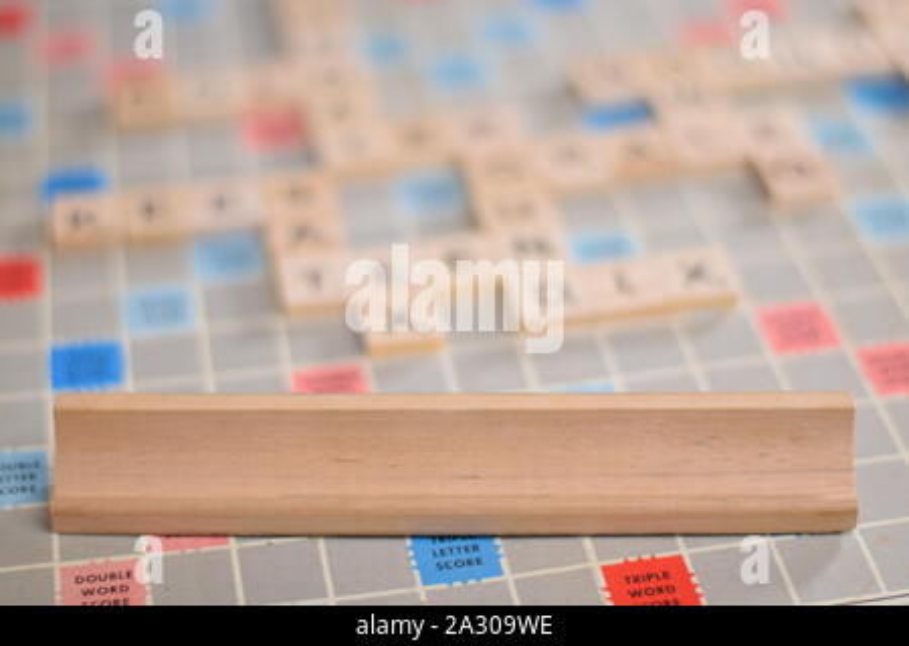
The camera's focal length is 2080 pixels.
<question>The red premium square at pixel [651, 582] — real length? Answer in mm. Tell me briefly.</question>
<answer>Maybe 20 millimeters.</answer>
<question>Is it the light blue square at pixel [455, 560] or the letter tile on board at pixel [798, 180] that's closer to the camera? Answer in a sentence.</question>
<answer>It's the light blue square.</answer>
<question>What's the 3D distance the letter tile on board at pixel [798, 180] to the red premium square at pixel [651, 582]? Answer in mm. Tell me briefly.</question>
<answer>About 143 millimeters, straight-line.</answer>
